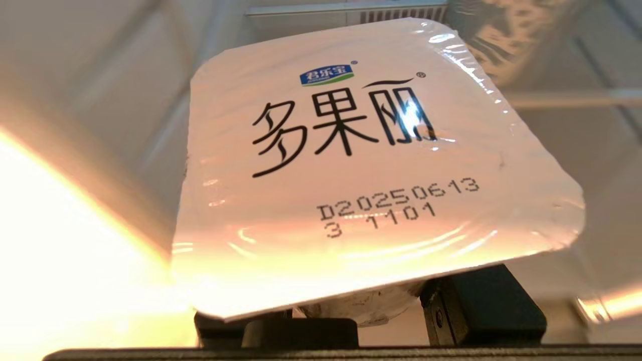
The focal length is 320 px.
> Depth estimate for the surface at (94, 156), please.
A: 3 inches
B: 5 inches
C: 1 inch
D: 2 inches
B
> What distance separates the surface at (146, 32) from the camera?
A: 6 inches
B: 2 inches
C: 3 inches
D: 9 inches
A
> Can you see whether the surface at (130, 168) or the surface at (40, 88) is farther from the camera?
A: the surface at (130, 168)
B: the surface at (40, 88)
A
